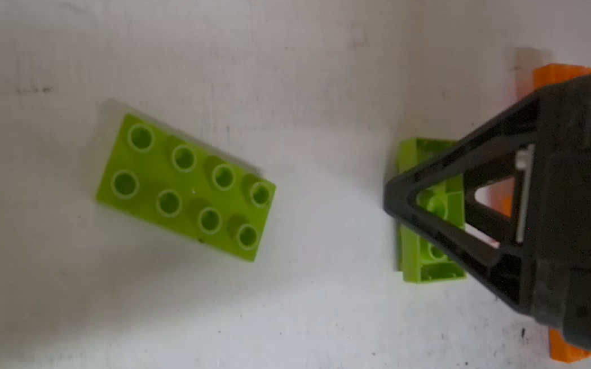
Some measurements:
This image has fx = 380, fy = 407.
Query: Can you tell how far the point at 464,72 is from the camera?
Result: 23.3 cm
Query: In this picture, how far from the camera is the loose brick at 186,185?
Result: 13.5 cm
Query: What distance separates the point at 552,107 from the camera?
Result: 12.7 cm
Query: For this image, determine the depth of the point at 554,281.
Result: 12.0 cm
